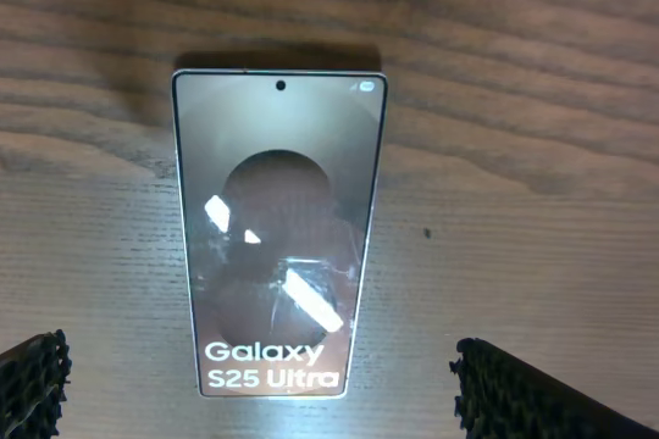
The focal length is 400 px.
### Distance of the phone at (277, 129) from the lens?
14.6 centimetres

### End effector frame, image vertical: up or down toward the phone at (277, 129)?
up

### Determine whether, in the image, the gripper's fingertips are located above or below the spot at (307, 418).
above

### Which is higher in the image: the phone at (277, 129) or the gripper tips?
the phone at (277, 129)

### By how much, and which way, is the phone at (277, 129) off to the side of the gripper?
0.3 centimetres right

